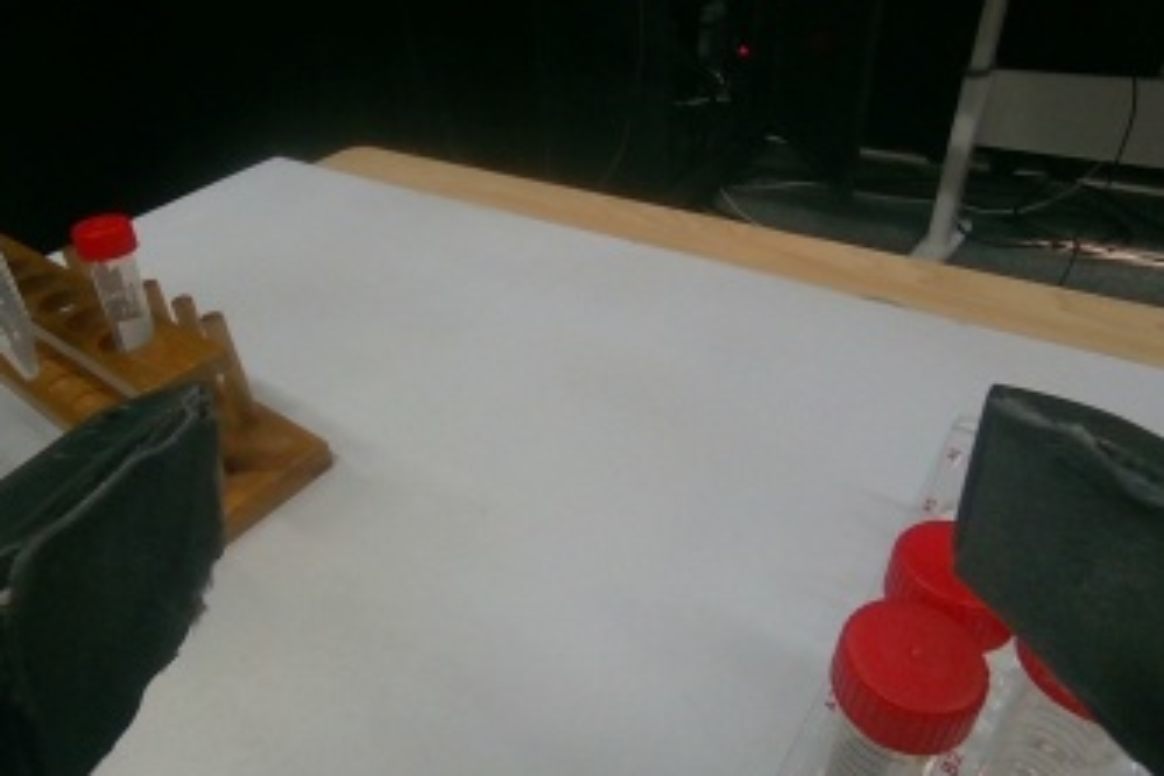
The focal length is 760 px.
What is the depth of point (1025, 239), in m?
1.663
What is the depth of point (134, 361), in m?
0.289
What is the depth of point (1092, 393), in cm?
34.3
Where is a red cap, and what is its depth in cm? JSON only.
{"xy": [910, 672], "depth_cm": 11.2}
